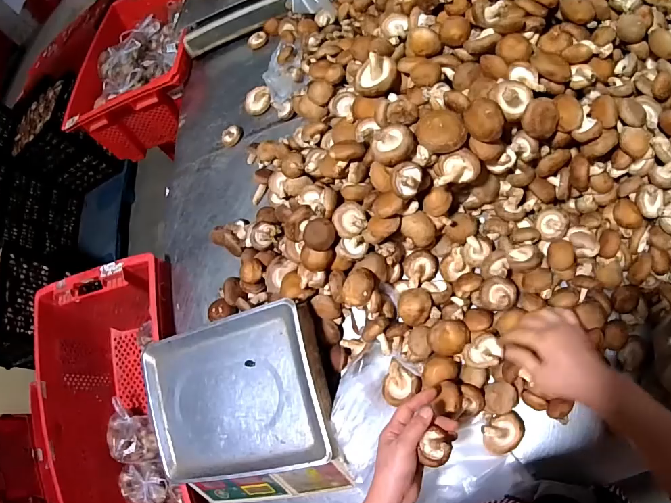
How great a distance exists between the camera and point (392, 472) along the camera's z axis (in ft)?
1.398

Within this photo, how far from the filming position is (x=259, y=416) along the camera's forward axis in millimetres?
599

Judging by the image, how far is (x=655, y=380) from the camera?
0.439 m

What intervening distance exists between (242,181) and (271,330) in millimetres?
362

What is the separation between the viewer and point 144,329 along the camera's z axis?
3.241 ft

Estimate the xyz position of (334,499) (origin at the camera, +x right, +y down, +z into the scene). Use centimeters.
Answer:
(-2.6, 41.3, 62.1)

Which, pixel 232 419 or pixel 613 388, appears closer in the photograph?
pixel 613 388

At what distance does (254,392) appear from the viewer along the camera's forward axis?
61.1 centimetres

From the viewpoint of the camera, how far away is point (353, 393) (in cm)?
58.4

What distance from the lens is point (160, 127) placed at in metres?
1.193

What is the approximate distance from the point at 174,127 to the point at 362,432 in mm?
1053

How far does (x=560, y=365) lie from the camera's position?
1.296ft

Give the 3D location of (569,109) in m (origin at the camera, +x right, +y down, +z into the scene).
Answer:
(0.294, -0.199, 0.465)

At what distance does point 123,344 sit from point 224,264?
588 millimetres

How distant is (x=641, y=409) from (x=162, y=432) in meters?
0.727

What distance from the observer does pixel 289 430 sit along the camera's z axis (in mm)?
576

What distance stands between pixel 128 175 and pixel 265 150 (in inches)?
68.30

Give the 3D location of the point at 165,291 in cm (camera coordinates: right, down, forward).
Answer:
(-37.0, 7.4, 83.7)

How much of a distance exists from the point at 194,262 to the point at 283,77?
1.373ft
